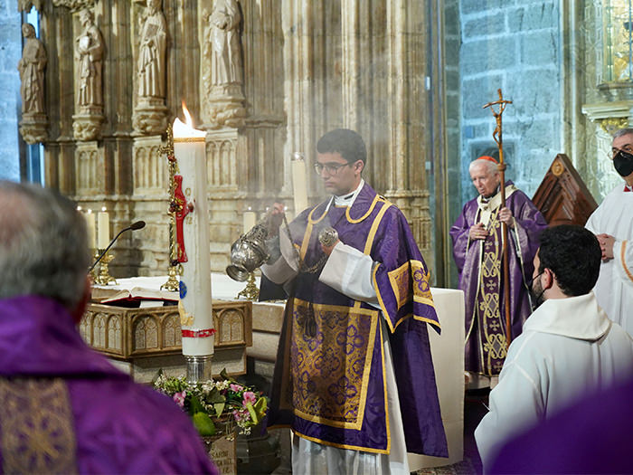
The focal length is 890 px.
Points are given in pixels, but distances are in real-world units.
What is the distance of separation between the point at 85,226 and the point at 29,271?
0.10 meters

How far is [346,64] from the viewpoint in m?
7.28

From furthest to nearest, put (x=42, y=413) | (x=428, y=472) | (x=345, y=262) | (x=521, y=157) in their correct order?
(x=521, y=157) → (x=428, y=472) → (x=345, y=262) → (x=42, y=413)

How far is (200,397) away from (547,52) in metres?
7.26

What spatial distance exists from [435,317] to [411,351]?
0.62ft

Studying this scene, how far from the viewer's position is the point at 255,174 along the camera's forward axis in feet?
26.5

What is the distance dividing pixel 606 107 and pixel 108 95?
5700 millimetres

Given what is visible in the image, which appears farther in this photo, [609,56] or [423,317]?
[609,56]

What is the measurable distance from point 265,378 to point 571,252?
2650 millimetres

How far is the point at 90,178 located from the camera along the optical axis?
10969 millimetres

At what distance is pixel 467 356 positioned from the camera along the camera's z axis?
21.4 ft

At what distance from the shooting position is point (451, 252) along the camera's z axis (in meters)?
9.25

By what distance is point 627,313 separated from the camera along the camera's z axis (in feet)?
15.9

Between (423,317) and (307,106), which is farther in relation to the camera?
(307,106)

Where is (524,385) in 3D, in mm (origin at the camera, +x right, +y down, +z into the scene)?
(496, 354, 2135)

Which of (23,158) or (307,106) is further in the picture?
(23,158)

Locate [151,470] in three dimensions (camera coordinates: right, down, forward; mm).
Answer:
(-196, 275, 1059)

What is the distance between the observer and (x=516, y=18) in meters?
9.08

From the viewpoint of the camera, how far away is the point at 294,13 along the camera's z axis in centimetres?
750

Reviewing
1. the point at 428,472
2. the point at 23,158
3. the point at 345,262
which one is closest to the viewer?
the point at 345,262

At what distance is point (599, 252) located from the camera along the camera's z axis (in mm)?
2328

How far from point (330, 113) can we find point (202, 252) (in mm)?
5200

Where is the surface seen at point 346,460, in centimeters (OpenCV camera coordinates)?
(11, 83, 332)
